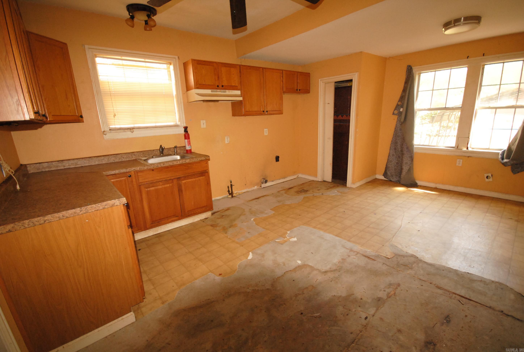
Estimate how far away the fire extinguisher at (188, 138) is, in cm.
341.1
